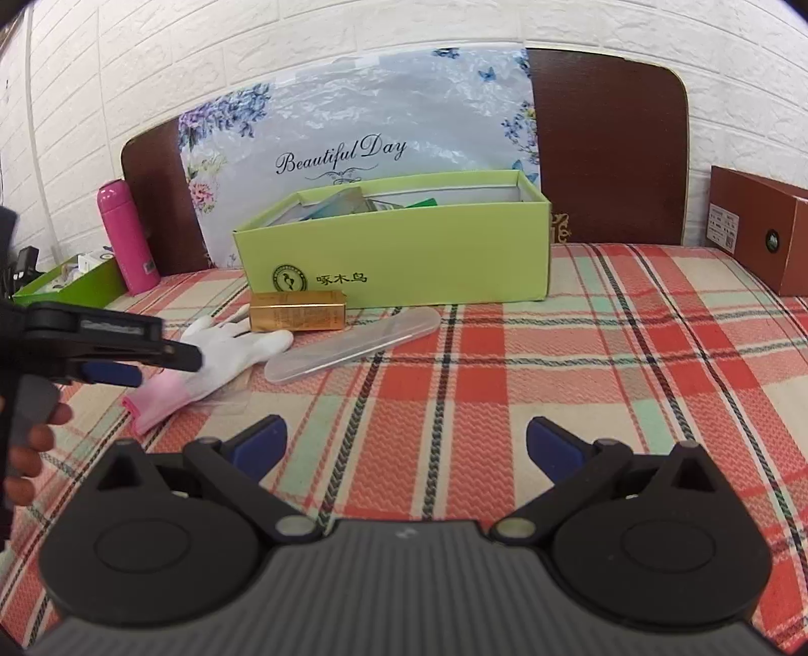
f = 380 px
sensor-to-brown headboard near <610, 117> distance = 34.2cm
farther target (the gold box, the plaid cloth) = the gold box
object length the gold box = 8.0cm
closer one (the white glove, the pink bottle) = the white glove
